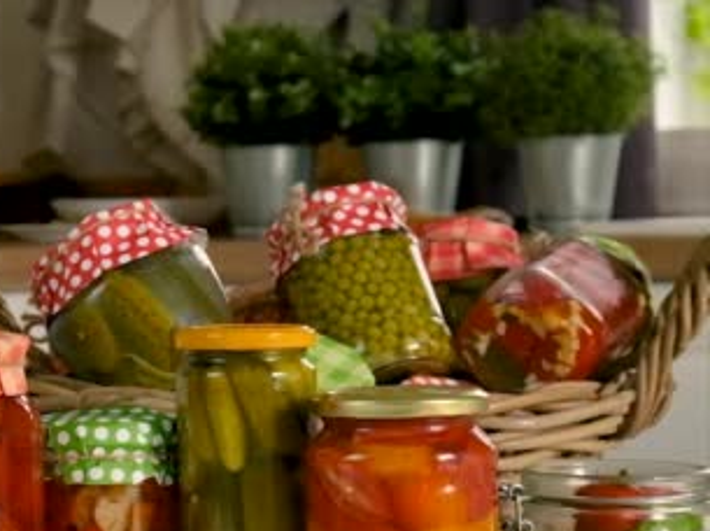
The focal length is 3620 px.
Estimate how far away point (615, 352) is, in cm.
214.6
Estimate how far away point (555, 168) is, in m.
4.11
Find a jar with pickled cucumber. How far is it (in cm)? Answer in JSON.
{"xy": [243, 490], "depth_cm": 185.8}
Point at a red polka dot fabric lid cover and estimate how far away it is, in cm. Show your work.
Location: (103, 250)
Edges: (33, 287), (168, 217)
Size in pixels = sqrt((168 - 33)^2 + (287 - 217)^2) = 152 px
Actual size: about 8.9 cm
Distance = focal length * actual size / size in pixels = 3620 * 8.9 / 152 = 212.0 cm
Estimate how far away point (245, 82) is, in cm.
412.7
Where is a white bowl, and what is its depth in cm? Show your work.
Location: (166, 203)
Edges: (52, 206), (222, 208)
Size in pixels = sqrt((222 - 52)^2 + (208 - 206)^2) = 170 px
Actual size: about 20.2 cm
Distance = focal length * actual size / size in pixels = 3620 * 20.2 / 170 = 430.1 cm
